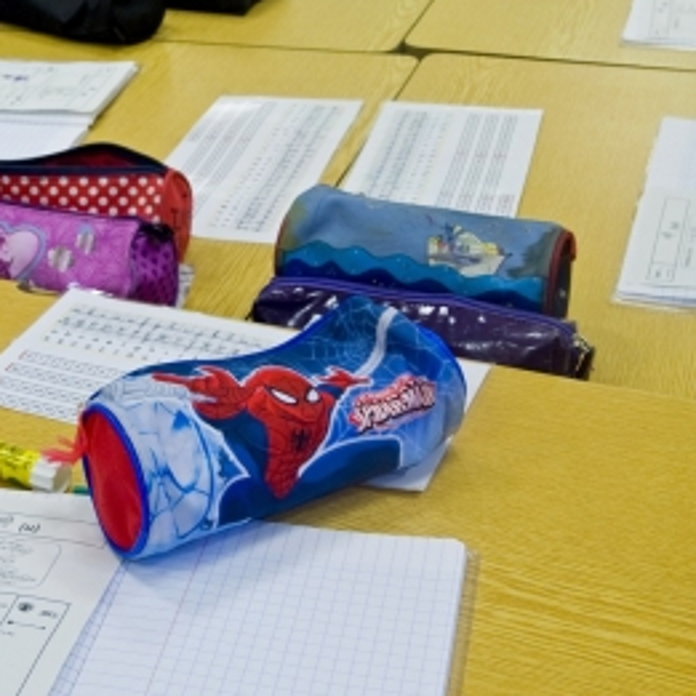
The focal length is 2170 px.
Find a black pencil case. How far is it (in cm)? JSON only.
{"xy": [444, 321], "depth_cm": 128.3}
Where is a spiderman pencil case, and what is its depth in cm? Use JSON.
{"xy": [265, 428], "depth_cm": 112.6}
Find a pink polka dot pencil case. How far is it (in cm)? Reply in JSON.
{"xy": [65, 182], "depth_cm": 146.2}
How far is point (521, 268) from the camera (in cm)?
130.7
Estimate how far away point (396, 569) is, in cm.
109.3
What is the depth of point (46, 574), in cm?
110.7
